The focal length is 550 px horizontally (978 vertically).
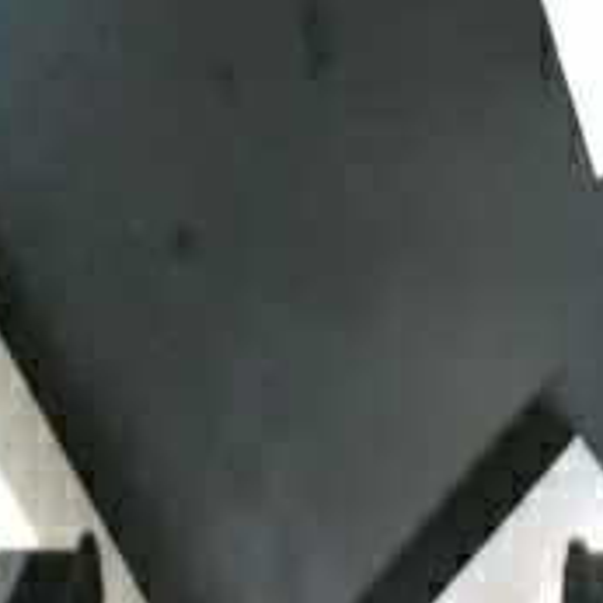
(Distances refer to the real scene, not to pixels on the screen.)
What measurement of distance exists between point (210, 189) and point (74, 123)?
4.5 centimetres

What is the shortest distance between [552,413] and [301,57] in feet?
0.392

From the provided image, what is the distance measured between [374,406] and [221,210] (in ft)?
0.226

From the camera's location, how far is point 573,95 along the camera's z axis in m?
0.189

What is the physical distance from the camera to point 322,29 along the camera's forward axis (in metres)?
0.180

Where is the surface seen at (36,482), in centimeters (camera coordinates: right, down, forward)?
(-8.7, 3.3, 18.1)

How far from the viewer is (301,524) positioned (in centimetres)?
20.9

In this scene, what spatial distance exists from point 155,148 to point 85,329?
0.145 feet

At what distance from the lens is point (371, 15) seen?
181 millimetres

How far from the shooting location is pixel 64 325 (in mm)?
191

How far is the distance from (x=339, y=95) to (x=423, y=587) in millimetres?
112

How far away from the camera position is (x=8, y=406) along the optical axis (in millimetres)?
181

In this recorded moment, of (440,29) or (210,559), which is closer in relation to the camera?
(440,29)

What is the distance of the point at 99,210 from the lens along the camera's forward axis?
0.185 meters

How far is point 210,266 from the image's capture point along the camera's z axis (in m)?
0.191

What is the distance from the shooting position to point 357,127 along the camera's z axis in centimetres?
18.6

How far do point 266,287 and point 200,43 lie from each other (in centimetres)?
5.1

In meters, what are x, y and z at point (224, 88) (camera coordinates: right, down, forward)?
(-0.025, -0.040, 0.181)

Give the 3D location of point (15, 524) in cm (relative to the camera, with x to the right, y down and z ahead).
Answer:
(-8.8, 3.9, 17.0)

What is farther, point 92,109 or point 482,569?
point 482,569
